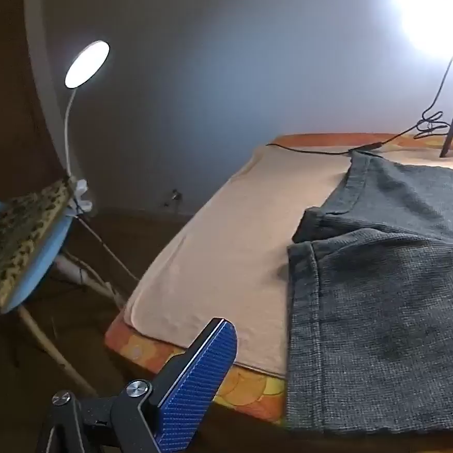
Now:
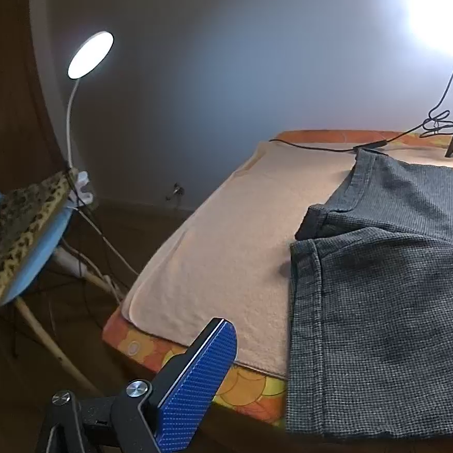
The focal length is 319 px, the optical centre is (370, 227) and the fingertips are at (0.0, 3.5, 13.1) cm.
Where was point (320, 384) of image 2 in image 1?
[319, 382]
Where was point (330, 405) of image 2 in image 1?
[329, 402]
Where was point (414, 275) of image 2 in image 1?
[409, 274]
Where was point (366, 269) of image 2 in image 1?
[363, 269]
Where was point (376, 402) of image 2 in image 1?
[374, 399]
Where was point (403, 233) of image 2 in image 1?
[398, 233]
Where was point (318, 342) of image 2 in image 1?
[316, 342]
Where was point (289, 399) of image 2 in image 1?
[289, 398]
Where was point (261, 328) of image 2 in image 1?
[260, 329]
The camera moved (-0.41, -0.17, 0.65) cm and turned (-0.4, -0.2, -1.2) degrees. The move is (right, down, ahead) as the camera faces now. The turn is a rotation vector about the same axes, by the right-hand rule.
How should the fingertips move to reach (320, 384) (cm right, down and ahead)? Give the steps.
Same point in image 1: (319, 382)
Lens distortion: too large to triangulate
Depth by eye ≈ 24.2 cm
Right of the camera ≈ -4.2 cm
Down from the camera ≈ 13.2 cm
From the fingertips = (right, down, depth) − fingertips = (-4.2, 13.2, 24.2) − (0.0, 3.5, 13.1) = (-4.2, 9.7, 11.1) cm
If I closed now, would that point be between the fingertips? no
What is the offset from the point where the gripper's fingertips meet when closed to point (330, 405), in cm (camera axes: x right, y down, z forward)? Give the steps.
Same point in image 1: (329, 402)
Lens distortion: too large to triangulate
Depth by eye ≈ 22.6 cm
Right of the camera ≈ -3.2 cm
Down from the camera ≈ 14.3 cm
From the fingertips = (right, down, depth) − fingertips = (-3.2, 14.3, 22.6) − (0.0, 3.5, 13.1) = (-3.2, 10.8, 9.5) cm
If I closed now, would that point be between the fingertips? no
